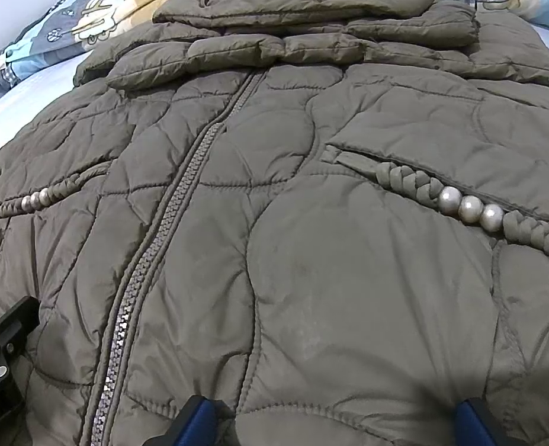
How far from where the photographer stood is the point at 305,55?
0.805 feet

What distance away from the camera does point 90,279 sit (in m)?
0.143

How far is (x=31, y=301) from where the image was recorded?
14.9 centimetres

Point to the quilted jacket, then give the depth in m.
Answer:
[342,251], 0.124 m

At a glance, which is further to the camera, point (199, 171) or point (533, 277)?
point (199, 171)

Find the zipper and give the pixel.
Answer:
[140,274]

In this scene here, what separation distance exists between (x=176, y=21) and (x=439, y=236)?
1.029 ft

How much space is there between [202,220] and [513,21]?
395 mm

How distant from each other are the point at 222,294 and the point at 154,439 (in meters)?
0.056

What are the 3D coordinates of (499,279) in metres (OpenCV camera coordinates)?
(0.078, 0.017, 0.109)

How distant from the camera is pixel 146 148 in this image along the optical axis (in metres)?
0.198

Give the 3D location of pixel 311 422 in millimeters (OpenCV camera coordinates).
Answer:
(9, 55, 89)

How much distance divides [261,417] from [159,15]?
0.366 metres

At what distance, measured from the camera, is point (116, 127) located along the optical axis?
0.231 metres

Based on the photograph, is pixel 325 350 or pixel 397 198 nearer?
pixel 325 350

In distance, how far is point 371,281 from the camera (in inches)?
4.51

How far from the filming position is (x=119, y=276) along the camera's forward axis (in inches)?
5.51

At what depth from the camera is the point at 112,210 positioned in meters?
0.170
